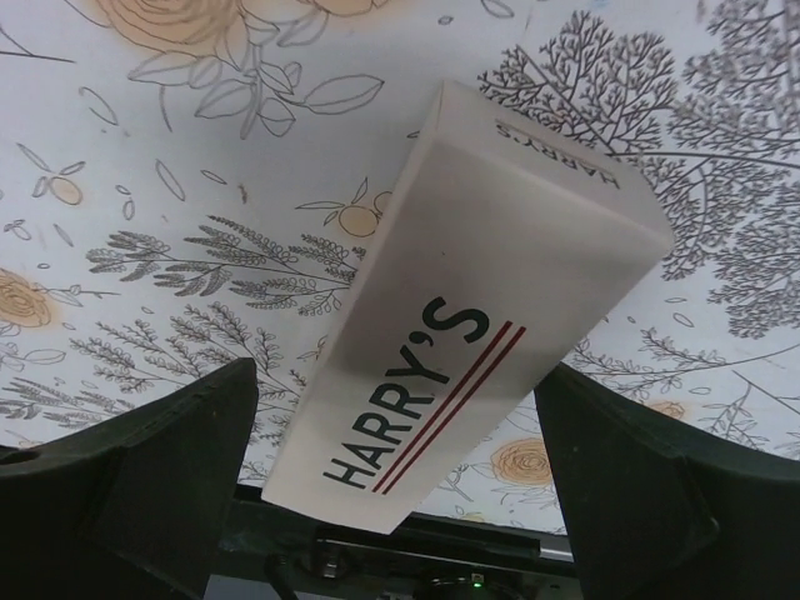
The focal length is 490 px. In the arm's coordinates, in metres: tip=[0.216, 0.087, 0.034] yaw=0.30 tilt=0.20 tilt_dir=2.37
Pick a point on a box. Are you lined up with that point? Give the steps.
Box: pixel (515, 234)
Going straight down, the gripper lands at: (395, 368)
Gap right in the image ≈ 0.028 m
Gap up in the image ≈ 0.055 m
Image right, in the arm's axes = (cos(yaw), sin(yaw)) = (cos(0.30), sin(0.30)) = (0.955, 0.296)
Image up, in the arm's axes = (-sin(yaw), cos(yaw)) = (-0.296, 0.955)
Move = gap right · image right + gap up · image up = 0.028 · (0.955, 0.296) + 0.055 · (-0.296, 0.955) = (0.010, 0.061) m
New position = tip + move = (0.216, 0.087) + (0.010, 0.061) = (0.226, 0.148) m
Length of the move = √(0.010² + 0.061²) = 0.062 m
Lined up (within 0.02 m)? 0.062 ≥ 0.02, so no
